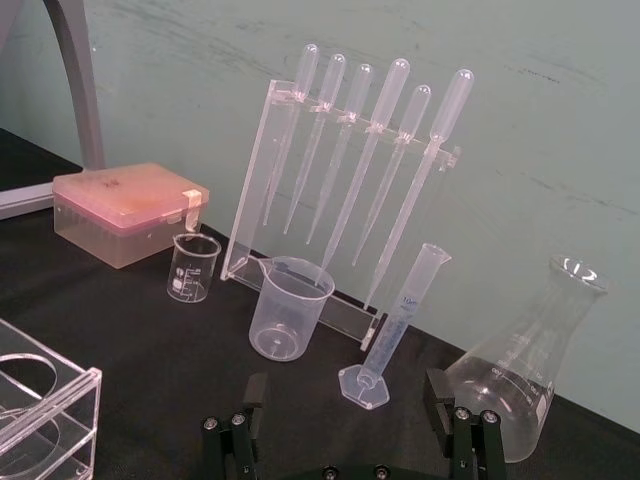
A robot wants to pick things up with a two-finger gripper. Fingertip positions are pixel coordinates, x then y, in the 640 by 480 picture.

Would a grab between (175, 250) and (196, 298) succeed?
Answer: Yes

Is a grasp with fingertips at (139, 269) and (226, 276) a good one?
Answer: No

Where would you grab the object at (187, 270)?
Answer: [[167, 252], [217, 294]]

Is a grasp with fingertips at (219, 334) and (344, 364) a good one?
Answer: No

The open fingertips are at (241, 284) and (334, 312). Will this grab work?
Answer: Yes

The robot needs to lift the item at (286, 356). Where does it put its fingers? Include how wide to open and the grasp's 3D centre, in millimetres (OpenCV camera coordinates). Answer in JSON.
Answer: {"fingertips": [[262, 279], [320, 333]], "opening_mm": 72, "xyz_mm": [-27, 47, 313]}

